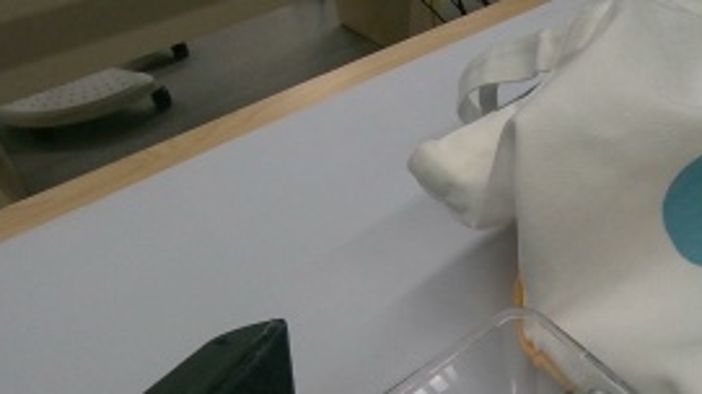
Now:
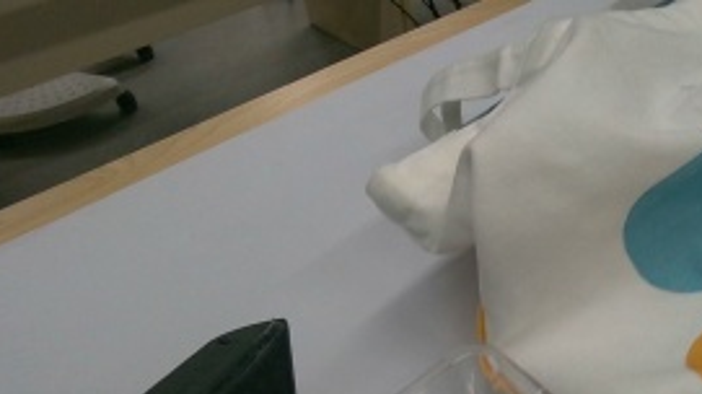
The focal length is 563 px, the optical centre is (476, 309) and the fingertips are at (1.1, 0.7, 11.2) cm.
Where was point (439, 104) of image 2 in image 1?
[476, 88]
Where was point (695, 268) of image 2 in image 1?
out of view
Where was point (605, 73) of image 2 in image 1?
[647, 51]
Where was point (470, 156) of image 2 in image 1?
[513, 129]
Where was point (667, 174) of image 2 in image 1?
out of view
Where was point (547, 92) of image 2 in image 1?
[589, 68]
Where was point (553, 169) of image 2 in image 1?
[594, 143]
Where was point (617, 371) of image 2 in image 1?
[656, 342]
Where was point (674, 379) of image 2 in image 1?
out of view
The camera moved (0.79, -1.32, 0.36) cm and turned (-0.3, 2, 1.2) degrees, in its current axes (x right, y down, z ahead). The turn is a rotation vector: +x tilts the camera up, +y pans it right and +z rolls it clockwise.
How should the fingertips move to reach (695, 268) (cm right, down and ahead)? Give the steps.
Same point in image 1: out of view, so can't triangulate
Estimated depth ≈ 22.7 cm
Right of the camera = (x − centre x) × depth / focal length = (695 − 476) × 22.7 / 563 = 8.8 cm
Down from the camera = (y − centre y) × depth / focal length = (268 − 309) × 22.7 / 563 = -1.7 cm
From the fingertips = (right, down, depth) − fingertips = (8.8, -1.7, 22.7) − (1.1, 0.7, 11.2) = (7.7, -2.4, 11.5) cm
Would the fingertips close on that exact spot? no
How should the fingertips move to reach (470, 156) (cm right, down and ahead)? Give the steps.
Same point in image 1: (513, 129)
Lens distortion: small
Corrected for the turn = (513, 129) rotated by (0.3, -2, -1.2) degrees = (490, 125)
Disparity in y = 125 − 156 = -31 px
Pixels from centre = 125 − 309 = -184 px
Depth = (focal length × move down − pixels from centre × move ahead) / disparity = (563 × (-1.32) − (-184) × 0.36) / (-31) = (-743.16 − (-66.24)) / (-31) = -676.92 / (-31) = 21.8 cm
Right of the camera = (x − centre x) × depth / focal length = (470 − 476) × 21.8 / 563 = -0.2 cm
Down from the camera = (y − centre y) × depth / focal length = (156 − 309) × 21.8 / 563 = -5.9 cm
From the fingertips = (right, down, depth) − fingertips = (-0.2, -5.9, 21.8) − (1.1, 0.7, 11.2) = (-1.3, -6.6, 10.6) cm
Would the fingertips close on that exact spot? no
